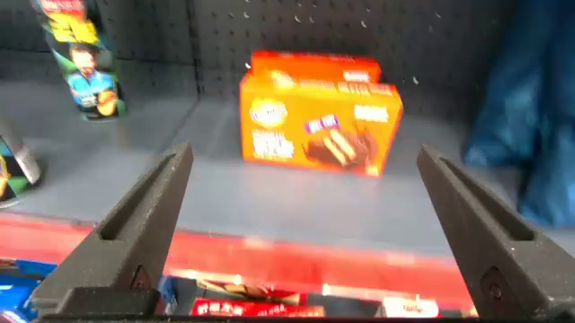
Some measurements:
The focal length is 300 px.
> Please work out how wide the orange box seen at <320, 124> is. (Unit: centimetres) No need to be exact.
around 12 cm
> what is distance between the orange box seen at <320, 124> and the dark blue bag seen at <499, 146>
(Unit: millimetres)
around 250 mm
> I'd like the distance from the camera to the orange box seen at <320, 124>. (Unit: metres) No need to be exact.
around 0.36 m
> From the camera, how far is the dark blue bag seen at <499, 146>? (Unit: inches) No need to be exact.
around 15 in
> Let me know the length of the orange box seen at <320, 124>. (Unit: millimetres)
around 190 mm
